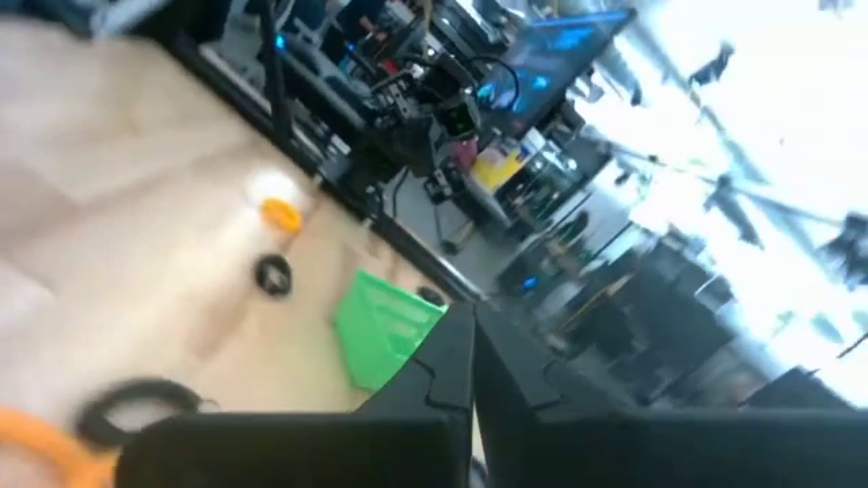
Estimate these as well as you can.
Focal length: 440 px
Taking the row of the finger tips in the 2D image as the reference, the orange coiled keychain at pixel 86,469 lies below it.
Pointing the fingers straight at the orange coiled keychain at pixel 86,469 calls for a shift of 17.0 cm left and 11.1 cm down.
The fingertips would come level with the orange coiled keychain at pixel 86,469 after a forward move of 5.5 cm.
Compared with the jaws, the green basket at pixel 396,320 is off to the left.
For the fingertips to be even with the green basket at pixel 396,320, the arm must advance 36.2 cm.
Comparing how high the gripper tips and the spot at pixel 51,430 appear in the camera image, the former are higher.
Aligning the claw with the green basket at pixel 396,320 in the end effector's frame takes 5.1 cm left and 21.0 cm down.
